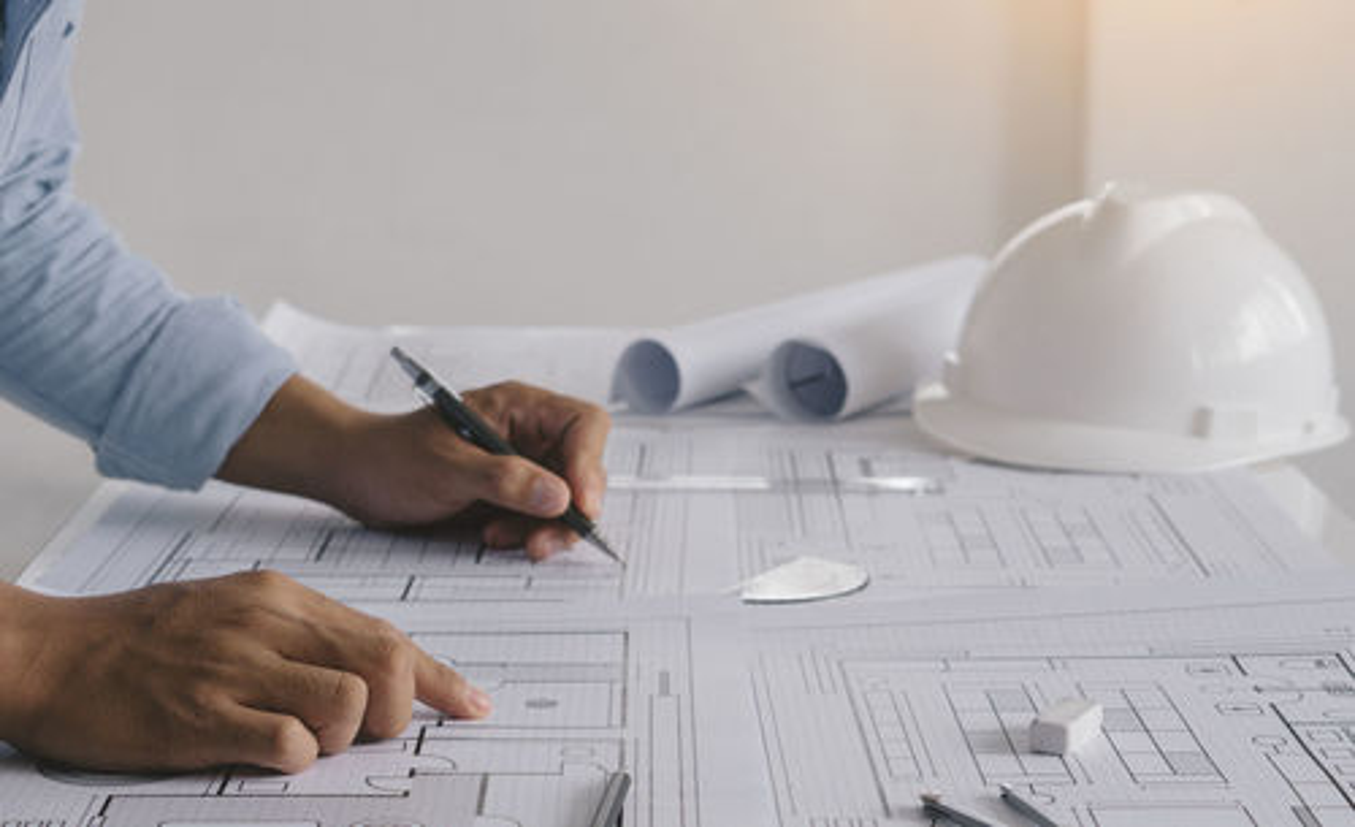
**Question:** In this picture, how far from the camera is the black pen at pixel column 486, row 437?
a) 1.8 m b) 1.2 m
**Answer:** b

**Question:** In three-dimensional space, how far apart are the point at column 1258, row 706 and the black pen at pixel column 486, row 437?
a) 0.4 m b) 0.8 m
**Answer:** a

**Question:** depth of the shirt cuff
a) 1.2 m b) 0.5 m c) 0.8 m d) 0.3 m
**Answer:** a

**Question:** depth from camera for the point at column 689, row 478
a) 0.3 m b) 1.3 m c) 0.6 m
**Answer:** b

**Question:** Judging from the image, how far is the point at column 689, row 478 from the shirt cuff at pixel column 191, row 397?
a) 0.2 m b) 0.1 m c) 0.4 m d) 0.6 m
**Answer:** a

**Question:** The point at column 1258, row 706 or the point at column 77, row 378, farther from camera?
a) the point at column 77, row 378 b) the point at column 1258, row 706
**Answer:** a

**Question:** I need to know if the point at column 269, row 389 is closer than 3 m to the camera.
a) Yes b) No
**Answer:** a

